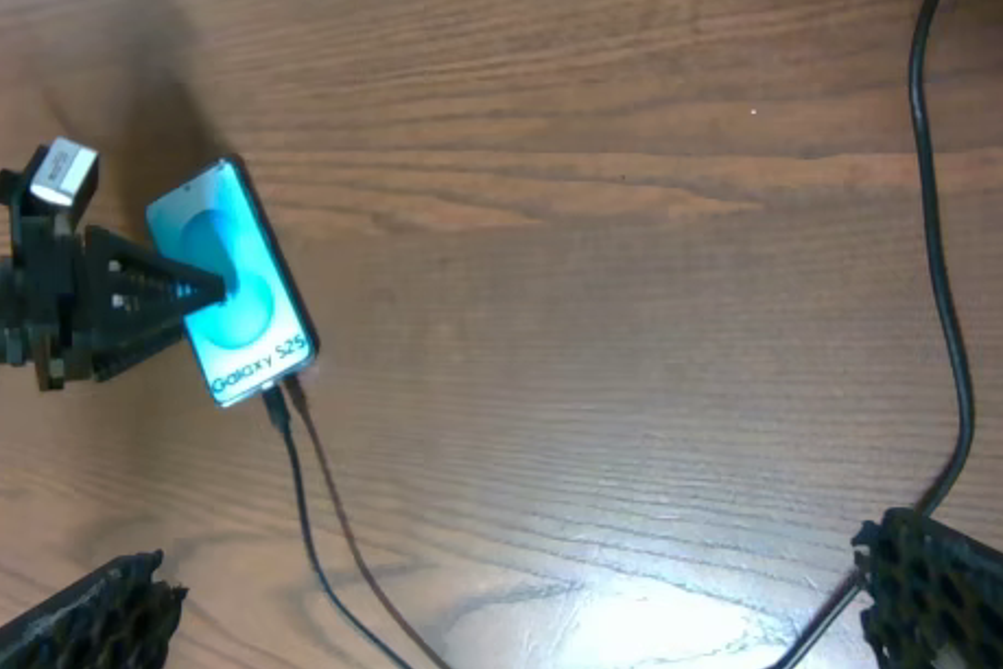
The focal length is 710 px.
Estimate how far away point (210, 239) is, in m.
0.444
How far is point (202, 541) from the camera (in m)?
0.462
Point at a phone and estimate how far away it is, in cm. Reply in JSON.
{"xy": [254, 339], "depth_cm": 43.0}
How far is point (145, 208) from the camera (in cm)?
49.7
